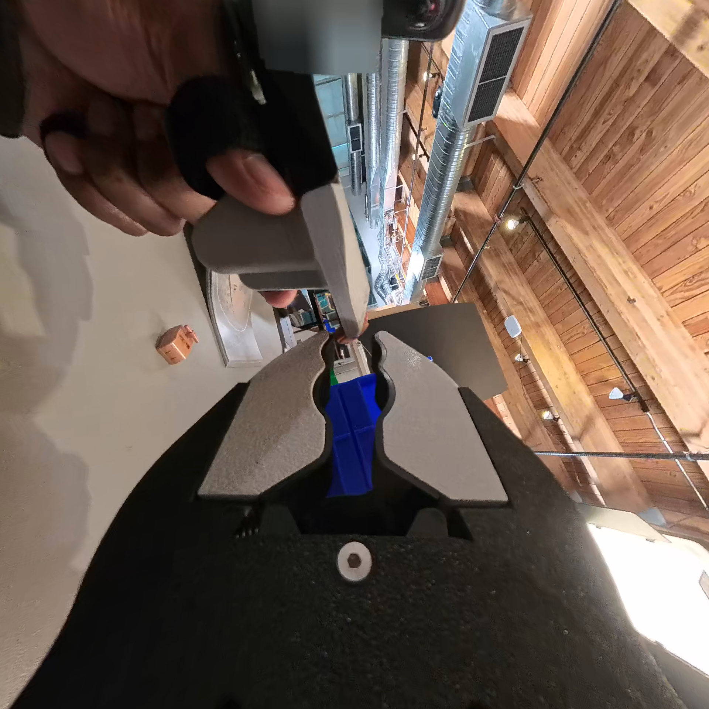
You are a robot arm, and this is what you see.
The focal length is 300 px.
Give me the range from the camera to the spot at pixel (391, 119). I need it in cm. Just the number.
489.3
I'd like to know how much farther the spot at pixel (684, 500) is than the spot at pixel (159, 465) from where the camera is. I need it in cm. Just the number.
259.8
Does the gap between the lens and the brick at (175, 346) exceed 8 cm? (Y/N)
Y
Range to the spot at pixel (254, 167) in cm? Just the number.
9.2
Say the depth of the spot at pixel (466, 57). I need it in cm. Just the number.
233.6
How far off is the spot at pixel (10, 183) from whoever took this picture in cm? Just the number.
13.6
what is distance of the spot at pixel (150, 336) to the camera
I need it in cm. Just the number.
20.1
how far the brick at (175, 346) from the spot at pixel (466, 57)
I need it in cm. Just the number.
330.9
